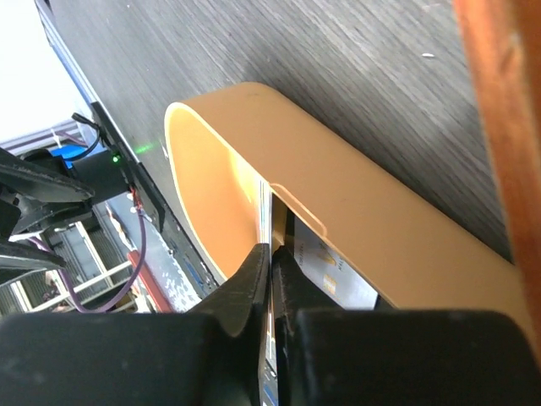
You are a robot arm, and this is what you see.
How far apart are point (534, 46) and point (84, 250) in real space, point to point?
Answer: Approx. 417.0 centimeters.
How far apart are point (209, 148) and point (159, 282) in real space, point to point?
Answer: Approx. 69.1 centimeters.
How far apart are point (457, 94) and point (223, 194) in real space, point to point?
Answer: Approx. 14.6 centimeters.
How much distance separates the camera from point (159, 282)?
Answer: Approx. 81.9 centimeters.
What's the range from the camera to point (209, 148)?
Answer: Approx. 19.6 centimeters.
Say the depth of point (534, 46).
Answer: Approx. 4.7 centimeters.
